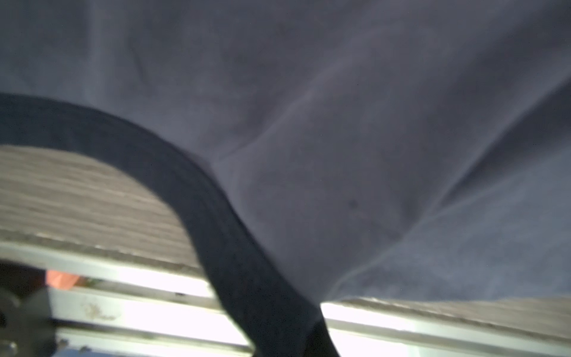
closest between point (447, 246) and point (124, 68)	point (124, 68)
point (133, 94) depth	7 centimetres
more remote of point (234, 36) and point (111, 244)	point (111, 244)
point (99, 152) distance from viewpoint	7 centimetres
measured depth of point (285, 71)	7 centimetres
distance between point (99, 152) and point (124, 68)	3 centimetres
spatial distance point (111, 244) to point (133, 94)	6 centimetres
